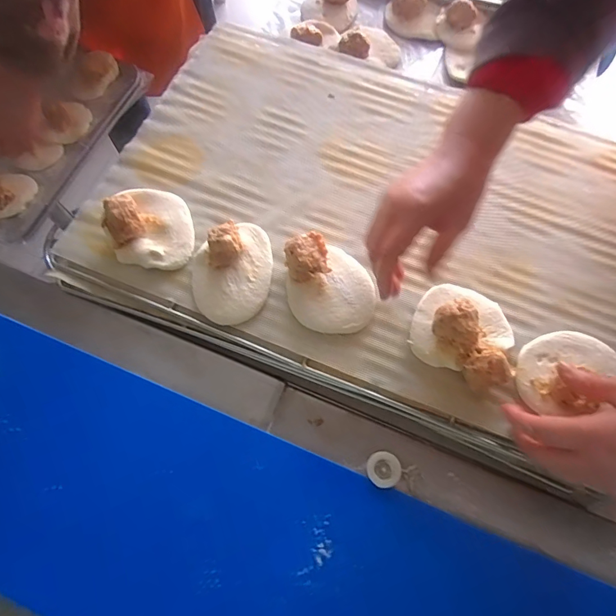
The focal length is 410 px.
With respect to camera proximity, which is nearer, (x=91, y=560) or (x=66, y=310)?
(x=91, y=560)

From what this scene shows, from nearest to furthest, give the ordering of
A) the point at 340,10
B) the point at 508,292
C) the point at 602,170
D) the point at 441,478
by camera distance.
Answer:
1. the point at 441,478
2. the point at 508,292
3. the point at 602,170
4. the point at 340,10

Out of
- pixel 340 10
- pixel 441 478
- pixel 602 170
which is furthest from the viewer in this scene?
pixel 340 10

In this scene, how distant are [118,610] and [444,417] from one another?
33.5 centimetres

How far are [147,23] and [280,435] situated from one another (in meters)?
0.796

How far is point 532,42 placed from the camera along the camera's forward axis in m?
0.314

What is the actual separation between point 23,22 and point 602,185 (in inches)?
28.68

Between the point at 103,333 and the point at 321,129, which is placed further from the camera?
the point at 321,129

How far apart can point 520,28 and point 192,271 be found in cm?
35.9

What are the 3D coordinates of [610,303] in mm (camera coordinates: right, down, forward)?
(311, -4, 412)

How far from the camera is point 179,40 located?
2.698 feet

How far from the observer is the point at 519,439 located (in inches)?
13.35

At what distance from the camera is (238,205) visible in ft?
1.510

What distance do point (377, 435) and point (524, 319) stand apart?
188mm

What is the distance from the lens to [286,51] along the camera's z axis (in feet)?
1.793

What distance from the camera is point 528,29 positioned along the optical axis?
315mm

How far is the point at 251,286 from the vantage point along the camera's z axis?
42.0cm

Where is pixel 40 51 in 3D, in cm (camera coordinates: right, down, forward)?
(-36.1, -34.7, 57.0)

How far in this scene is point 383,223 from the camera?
1.185ft

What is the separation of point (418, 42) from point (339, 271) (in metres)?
0.437

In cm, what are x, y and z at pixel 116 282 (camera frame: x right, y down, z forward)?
(-19.9, -2.6, 43.6)

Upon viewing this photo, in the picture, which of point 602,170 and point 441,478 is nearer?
point 441,478

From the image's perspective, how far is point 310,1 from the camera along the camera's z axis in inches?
25.28
